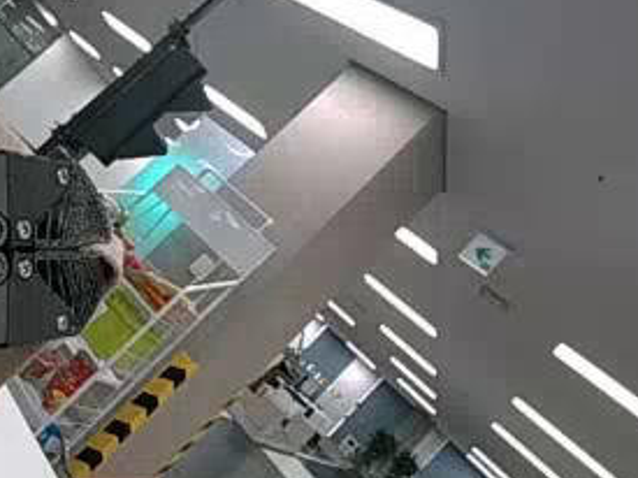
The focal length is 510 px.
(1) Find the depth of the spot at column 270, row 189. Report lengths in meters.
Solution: approximately 2.84 m
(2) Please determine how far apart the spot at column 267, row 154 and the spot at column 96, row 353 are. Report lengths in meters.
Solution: approximately 1.55 m
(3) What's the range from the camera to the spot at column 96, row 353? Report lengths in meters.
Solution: approximately 1.86 m
